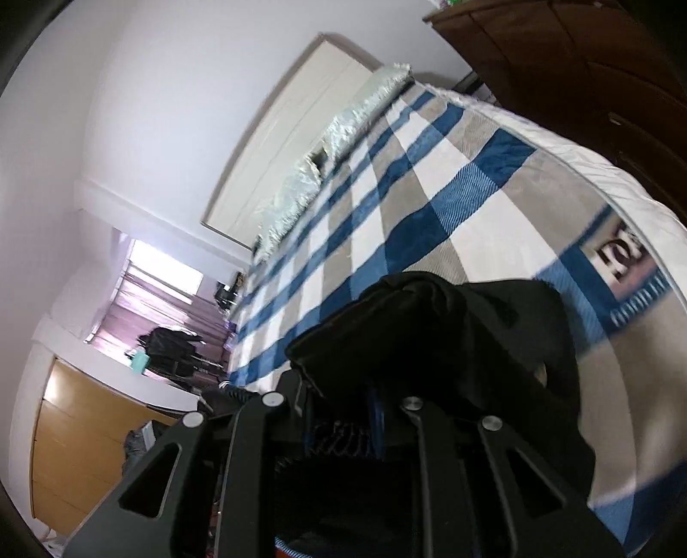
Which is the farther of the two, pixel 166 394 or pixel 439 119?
pixel 166 394

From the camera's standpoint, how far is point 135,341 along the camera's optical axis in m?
3.191

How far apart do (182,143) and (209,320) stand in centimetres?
325.3

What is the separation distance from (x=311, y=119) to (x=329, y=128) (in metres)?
0.232

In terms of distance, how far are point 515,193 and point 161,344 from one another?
10.656 ft

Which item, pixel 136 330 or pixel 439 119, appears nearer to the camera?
pixel 439 119

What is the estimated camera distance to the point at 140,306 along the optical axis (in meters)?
3.512

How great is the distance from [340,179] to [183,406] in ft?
8.723

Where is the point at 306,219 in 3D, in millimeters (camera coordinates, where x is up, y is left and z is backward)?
(364, 203, -1371)

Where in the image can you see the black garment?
(430, 326)

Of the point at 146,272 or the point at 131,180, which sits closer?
the point at 131,180

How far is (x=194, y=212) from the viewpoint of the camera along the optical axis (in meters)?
1.957

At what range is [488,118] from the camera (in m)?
0.444

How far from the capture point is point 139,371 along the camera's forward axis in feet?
6.843

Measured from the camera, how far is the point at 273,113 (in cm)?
139.8

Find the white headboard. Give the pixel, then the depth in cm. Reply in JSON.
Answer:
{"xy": [292, 116], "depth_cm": 141.8}

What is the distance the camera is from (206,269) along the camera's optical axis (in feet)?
7.753

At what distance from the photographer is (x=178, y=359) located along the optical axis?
2.481 meters

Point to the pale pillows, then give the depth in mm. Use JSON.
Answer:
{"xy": [301, 189], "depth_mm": 1507}

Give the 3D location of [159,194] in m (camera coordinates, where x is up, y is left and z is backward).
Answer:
(0.814, 1.617, -1.785)

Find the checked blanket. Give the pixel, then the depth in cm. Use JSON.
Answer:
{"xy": [472, 215], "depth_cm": 41.1}
